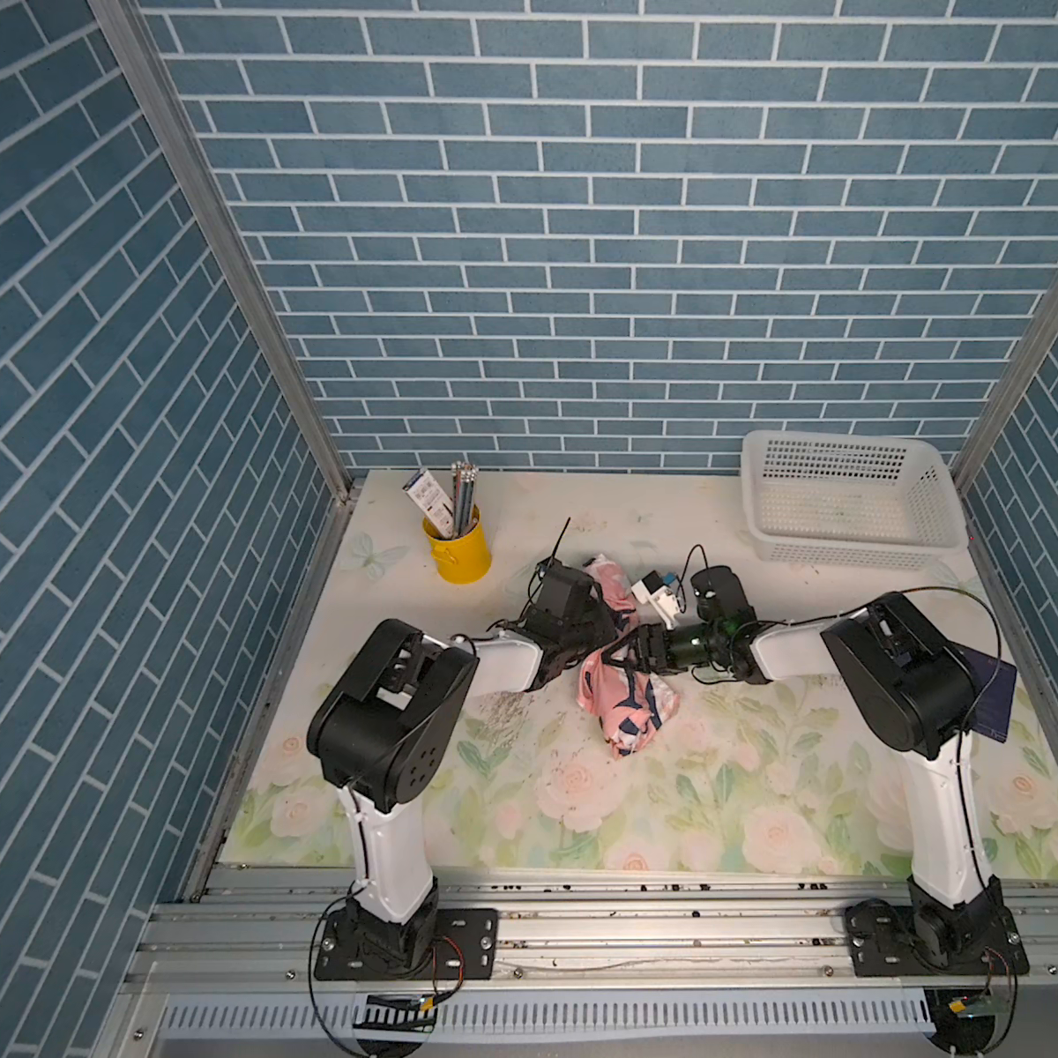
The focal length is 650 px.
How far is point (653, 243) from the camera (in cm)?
91.5
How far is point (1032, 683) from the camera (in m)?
1.01
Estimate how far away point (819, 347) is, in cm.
104.2
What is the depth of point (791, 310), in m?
1.00
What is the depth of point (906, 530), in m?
1.16
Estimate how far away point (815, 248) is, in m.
0.92
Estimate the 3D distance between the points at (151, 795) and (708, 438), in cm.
95.6
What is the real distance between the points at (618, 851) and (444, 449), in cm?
76.1
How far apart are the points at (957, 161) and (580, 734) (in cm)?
91.3
